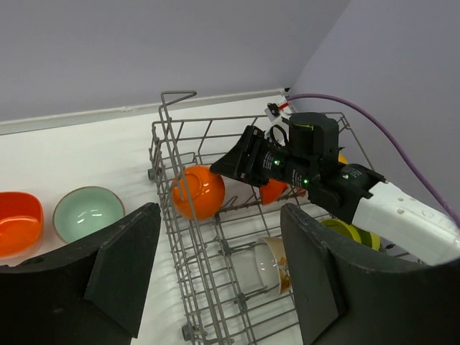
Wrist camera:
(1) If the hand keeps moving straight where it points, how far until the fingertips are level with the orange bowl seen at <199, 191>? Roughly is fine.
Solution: 23 cm
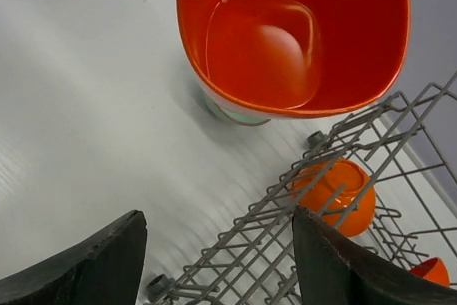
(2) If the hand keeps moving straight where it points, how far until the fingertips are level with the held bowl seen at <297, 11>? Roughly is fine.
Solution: 16 cm
